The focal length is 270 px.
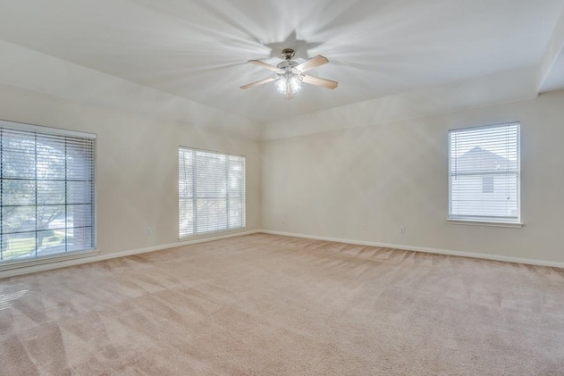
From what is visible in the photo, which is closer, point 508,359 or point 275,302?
point 508,359

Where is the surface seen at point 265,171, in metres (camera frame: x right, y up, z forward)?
(-0.42, 0.42, 7.17)

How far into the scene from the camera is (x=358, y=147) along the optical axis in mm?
5601

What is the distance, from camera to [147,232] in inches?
194

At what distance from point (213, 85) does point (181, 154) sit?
1.76 m

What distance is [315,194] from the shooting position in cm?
625

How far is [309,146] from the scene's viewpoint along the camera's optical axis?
6333mm

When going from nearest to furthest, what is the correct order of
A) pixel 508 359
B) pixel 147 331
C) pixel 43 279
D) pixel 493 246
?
pixel 508 359
pixel 147 331
pixel 43 279
pixel 493 246

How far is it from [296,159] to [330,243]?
2.15m

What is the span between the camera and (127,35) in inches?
116

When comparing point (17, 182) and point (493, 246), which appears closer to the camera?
point (17, 182)

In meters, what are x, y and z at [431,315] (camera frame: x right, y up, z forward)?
(1.33, -1.14, 2.42)

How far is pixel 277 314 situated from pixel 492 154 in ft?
14.0

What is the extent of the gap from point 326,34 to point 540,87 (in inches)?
125

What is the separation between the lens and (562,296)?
282 cm

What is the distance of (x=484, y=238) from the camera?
14.2 ft

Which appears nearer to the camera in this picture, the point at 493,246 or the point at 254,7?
the point at 254,7

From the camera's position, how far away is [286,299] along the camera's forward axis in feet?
9.15

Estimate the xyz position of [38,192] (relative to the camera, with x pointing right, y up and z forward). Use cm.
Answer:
(-335, -6, 377)

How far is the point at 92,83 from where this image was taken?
391cm

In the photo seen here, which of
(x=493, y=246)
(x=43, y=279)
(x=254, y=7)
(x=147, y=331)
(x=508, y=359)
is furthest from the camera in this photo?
(x=493, y=246)

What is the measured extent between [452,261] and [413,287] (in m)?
1.57

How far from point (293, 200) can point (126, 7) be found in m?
4.85
